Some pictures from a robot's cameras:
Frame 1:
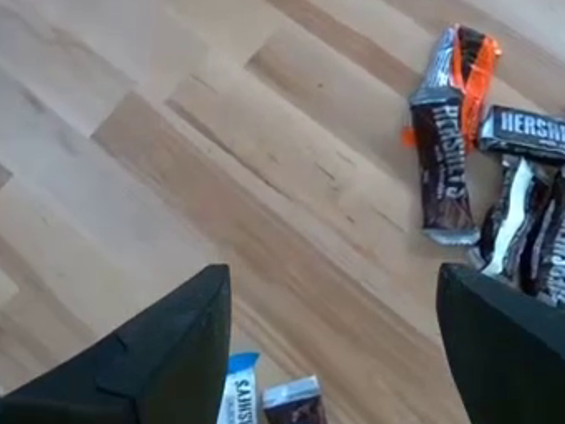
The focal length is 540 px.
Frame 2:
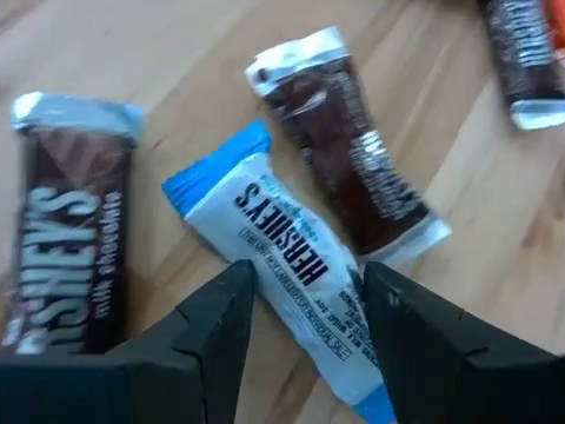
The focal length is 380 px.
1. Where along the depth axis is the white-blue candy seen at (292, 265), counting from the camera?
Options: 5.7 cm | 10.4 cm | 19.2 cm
10.4 cm
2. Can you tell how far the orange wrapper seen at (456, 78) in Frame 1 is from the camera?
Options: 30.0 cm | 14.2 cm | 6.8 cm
30.0 cm
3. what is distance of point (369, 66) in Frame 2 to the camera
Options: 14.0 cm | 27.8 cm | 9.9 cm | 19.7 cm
14.0 cm
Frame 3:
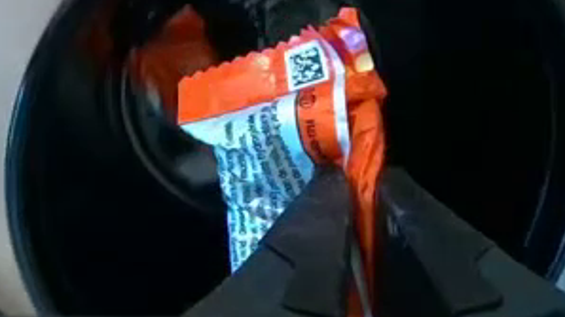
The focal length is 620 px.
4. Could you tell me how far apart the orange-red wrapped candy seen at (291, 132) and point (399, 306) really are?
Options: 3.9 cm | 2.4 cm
3.9 cm
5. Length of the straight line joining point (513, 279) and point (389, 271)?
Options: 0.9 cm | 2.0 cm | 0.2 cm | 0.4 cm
2.0 cm
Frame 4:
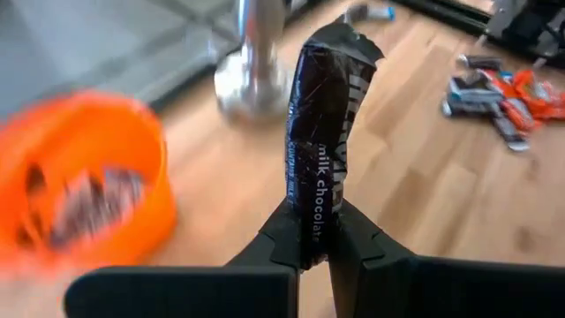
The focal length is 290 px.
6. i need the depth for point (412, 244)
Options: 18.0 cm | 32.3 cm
32.3 cm
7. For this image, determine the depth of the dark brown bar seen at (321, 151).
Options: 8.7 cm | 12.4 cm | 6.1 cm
8.7 cm
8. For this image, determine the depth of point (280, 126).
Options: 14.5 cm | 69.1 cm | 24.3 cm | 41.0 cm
41.0 cm
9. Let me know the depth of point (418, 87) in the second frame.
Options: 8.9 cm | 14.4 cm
14.4 cm
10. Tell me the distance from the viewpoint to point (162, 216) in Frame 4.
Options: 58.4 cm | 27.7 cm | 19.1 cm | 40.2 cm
27.7 cm
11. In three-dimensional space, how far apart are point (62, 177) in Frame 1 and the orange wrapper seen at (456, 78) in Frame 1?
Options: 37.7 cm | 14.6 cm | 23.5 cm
23.5 cm
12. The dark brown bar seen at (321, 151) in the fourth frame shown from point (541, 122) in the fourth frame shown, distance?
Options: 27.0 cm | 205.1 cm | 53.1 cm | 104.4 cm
53.1 cm
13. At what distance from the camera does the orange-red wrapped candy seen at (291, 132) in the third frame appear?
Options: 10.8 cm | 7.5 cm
10.8 cm
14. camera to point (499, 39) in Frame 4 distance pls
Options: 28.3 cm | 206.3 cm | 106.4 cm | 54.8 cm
54.8 cm
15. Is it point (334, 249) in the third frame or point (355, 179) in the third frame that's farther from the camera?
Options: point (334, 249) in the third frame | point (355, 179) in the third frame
point (355, 179) in the third frame
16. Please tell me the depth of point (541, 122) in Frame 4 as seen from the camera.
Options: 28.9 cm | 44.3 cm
44.3 cm
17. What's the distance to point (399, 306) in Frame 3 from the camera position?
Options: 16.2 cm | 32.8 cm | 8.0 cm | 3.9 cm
8.0 cm
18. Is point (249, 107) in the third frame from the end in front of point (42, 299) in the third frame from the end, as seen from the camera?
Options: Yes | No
No
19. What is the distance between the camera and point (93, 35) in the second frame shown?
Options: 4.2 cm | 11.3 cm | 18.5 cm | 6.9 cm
11.3 cm
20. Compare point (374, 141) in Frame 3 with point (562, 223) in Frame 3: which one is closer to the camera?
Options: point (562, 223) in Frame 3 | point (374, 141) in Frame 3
point (374, 141) in Frame 3
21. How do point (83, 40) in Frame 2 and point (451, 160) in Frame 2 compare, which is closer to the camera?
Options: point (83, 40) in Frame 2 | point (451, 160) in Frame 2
point (83, 40) in Frame 2
